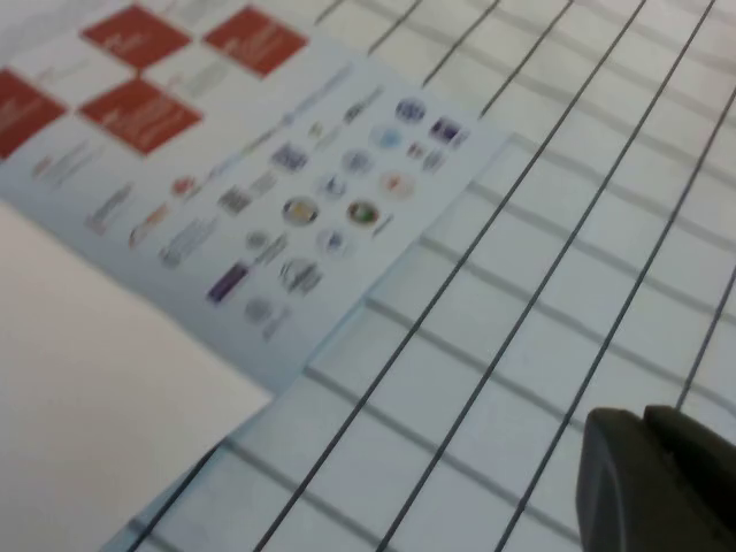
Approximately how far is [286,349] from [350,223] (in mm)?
75

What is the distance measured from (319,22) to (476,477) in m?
0.279

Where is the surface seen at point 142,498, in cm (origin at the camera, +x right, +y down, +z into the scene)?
(-9.3, 9.0, 29.3)

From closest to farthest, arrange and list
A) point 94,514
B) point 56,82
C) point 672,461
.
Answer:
point 672,461 → point 94,514 → point 56,82

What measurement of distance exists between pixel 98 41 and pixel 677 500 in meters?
0.401

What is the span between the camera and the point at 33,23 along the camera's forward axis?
1.311ft

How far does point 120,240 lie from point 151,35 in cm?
13.4

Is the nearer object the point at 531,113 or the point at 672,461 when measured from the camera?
the point at 672,461

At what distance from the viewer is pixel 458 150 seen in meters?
0.386

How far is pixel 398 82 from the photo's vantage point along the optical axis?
404mm

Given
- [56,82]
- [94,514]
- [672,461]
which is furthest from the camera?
[56,82]

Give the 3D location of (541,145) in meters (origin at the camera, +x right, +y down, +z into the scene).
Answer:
(0.100, -0.079, 0.395)

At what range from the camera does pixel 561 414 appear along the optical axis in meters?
0.327

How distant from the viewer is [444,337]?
0.335 meters

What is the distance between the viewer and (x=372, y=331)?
1.093 feet

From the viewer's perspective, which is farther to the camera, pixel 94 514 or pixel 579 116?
pixel 579 116

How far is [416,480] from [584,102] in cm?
24.6

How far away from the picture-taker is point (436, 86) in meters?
0.406

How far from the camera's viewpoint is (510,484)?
0.310 m

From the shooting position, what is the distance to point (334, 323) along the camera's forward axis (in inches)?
13.06

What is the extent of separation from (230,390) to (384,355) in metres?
0.073

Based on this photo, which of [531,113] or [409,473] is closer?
[409,473]

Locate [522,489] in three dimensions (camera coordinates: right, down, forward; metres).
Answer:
(0.070, 0.091, 0.310)
